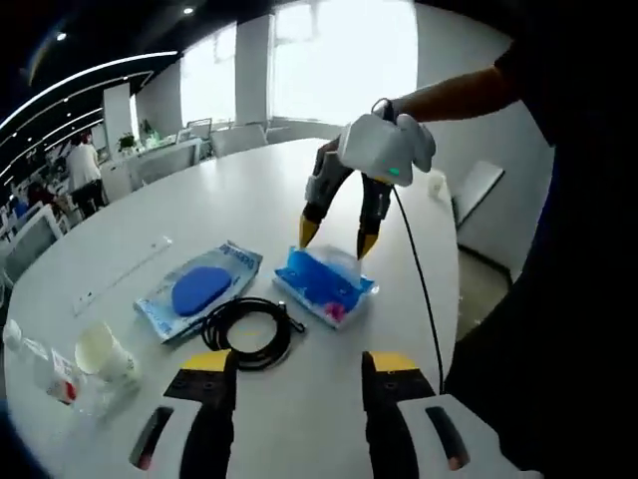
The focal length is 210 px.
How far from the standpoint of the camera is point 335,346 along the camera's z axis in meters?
0.255

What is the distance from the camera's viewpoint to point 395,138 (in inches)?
6.51

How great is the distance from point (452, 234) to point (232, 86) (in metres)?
3.347

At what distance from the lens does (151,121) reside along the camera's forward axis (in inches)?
124.35

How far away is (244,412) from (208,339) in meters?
0.113

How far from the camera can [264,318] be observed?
0.285m

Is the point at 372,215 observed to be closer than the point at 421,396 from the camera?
No

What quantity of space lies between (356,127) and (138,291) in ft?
1.465

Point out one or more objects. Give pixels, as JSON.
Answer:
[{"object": "cup", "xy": [102, 353]}]

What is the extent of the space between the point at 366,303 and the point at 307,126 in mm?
2321

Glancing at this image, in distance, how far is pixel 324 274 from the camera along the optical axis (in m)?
0.319

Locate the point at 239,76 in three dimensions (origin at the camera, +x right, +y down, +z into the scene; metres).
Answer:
(-0.963, -2.395, 2.013)

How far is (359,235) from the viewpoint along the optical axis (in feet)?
0.991

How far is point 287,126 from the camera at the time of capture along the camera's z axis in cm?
220.4

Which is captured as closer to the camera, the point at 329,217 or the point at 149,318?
the point at 149,318

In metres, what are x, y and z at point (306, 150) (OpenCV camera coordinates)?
(-0.021, -0.528, 1.006)

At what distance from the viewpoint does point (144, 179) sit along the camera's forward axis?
753mm

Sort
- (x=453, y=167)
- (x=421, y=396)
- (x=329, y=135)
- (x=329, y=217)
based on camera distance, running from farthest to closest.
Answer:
(x=329, y=135), (x=453, y=167), (x=329, y=217), (x=421, y=396)
